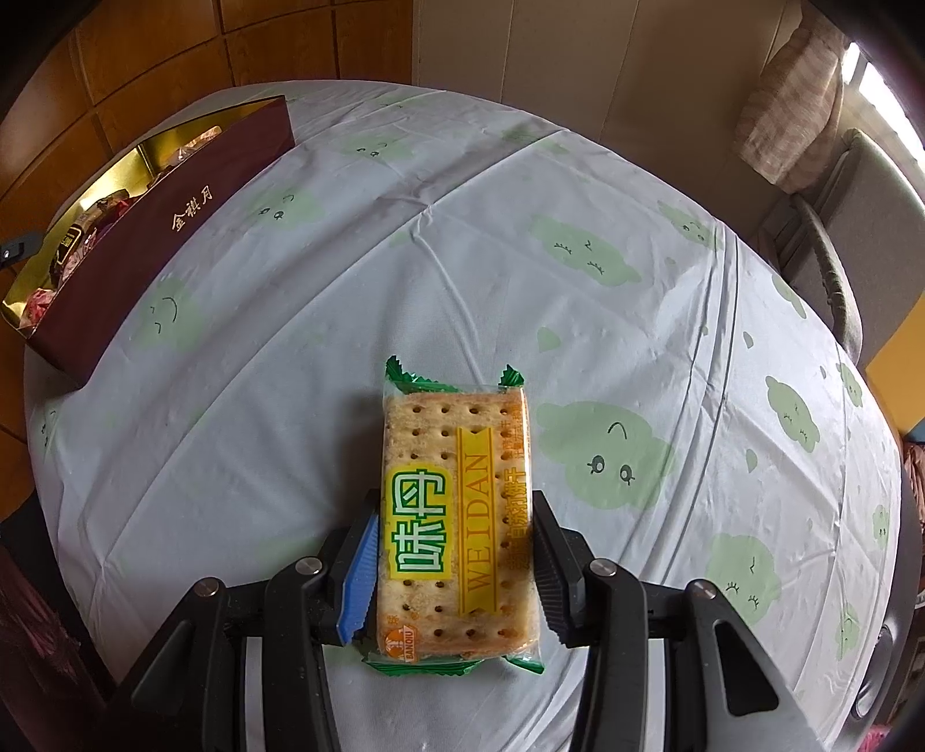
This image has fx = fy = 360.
If I add a logo on one half, which half makes it overlap the part of the box located at (217, 179), right or left?
Answer:
left
If this photo were mirrored left to right, would the part of the box located at (217, 179) end up on the right half?
Answer:
yes
